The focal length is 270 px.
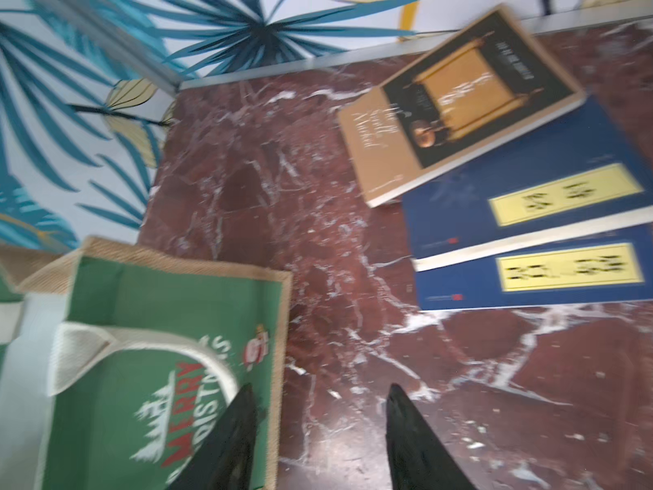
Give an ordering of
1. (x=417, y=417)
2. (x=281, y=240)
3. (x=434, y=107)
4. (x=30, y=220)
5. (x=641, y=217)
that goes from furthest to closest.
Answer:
(x=30, y=220), (x=281, y=240), (x=434, y=107), (x=641, y=217), (x=417, y=417)

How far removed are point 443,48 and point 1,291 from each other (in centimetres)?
50.0

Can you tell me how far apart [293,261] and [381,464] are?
0.234 metres

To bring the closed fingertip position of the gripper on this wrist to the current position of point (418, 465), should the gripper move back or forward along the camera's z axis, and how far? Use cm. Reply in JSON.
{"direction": "back", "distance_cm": 2.9}

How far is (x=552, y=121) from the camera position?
0.878ft

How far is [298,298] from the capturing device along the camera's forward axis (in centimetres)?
36.5

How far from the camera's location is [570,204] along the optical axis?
233 millimetres

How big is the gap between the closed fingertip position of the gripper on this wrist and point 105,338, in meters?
0.165

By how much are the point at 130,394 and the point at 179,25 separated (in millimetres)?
520

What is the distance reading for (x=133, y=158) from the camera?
57.4 centimetres

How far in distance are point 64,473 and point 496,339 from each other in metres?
0.341

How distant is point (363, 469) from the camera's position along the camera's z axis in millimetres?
297

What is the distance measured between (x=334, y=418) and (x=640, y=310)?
0.294 metres

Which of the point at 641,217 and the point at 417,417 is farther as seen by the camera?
the point at 641,217

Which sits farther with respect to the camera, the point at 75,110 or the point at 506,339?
the point at 75,110

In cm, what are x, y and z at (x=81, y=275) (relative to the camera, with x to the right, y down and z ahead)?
(-15.7, 1.8, 17.1)

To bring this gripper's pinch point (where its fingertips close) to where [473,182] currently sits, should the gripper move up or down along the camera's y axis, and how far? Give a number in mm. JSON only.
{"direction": "up", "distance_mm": 108}

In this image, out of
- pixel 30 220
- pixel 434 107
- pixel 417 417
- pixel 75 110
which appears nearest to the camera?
pixel 417 417

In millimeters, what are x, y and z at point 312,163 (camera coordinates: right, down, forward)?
(-20, -108, 392)

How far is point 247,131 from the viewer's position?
459mm

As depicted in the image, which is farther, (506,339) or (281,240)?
(281,240)

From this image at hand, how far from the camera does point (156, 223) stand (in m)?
0.522

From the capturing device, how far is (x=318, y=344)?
0.342 metres

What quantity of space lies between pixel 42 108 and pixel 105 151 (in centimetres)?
10.4

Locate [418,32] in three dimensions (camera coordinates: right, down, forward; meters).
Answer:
(0.123, -0.267, 0.371)

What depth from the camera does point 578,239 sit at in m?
0.249

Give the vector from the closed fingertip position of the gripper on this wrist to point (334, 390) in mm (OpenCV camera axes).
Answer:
(12, 109, 229)
